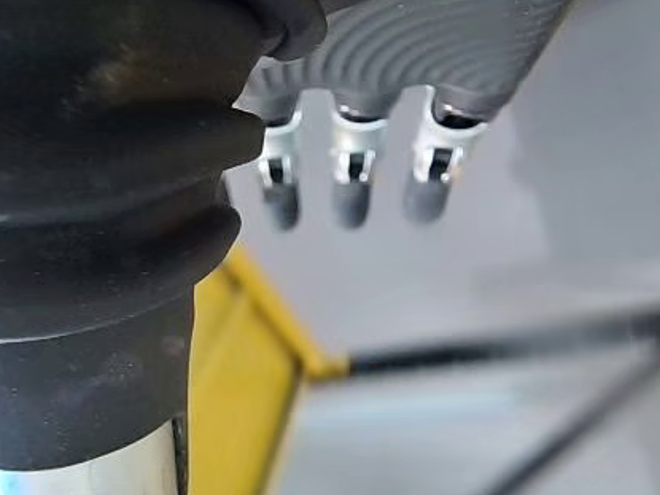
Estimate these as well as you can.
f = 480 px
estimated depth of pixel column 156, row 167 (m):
0.057
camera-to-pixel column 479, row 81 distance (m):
0.102
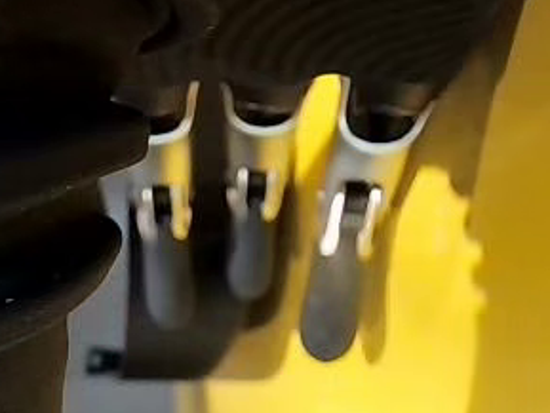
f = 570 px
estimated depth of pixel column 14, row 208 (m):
0.051
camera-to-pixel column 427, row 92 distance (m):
0.111
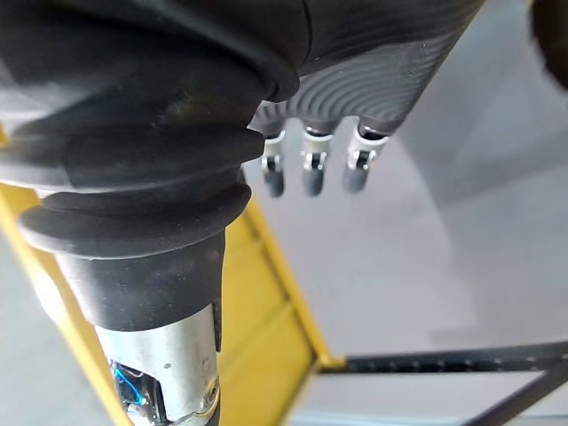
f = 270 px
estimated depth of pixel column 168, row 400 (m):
0.077
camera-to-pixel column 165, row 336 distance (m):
0.072
